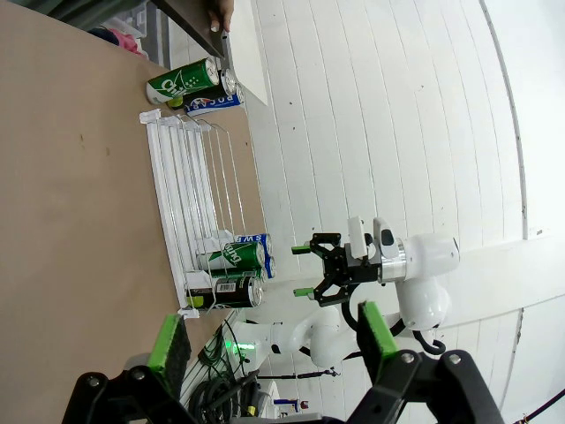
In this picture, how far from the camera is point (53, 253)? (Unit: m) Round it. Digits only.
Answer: 0.30
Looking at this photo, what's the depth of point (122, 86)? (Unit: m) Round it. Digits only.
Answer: 0.45
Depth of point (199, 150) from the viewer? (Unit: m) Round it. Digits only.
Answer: 0.72
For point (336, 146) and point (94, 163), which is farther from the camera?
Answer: point (336, 146)
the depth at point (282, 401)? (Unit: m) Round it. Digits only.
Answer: 1.21
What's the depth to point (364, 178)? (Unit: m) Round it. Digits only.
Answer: 2.01
